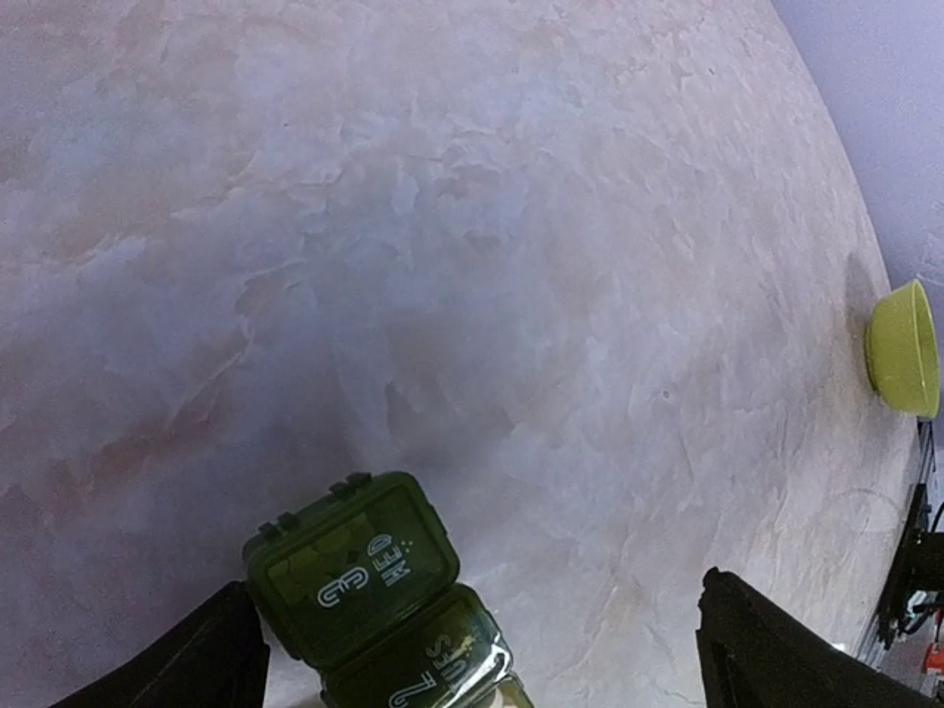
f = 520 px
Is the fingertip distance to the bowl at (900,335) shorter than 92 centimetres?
yes
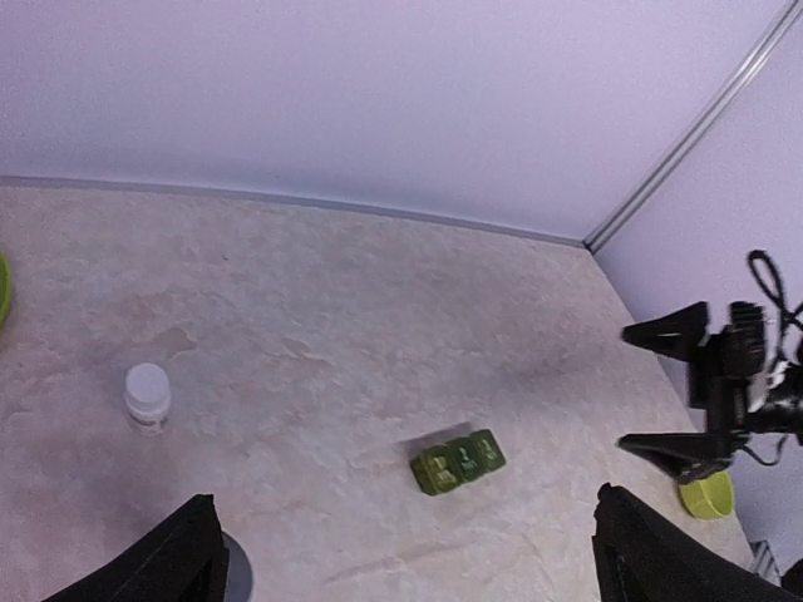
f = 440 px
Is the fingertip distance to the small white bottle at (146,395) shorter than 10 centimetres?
no
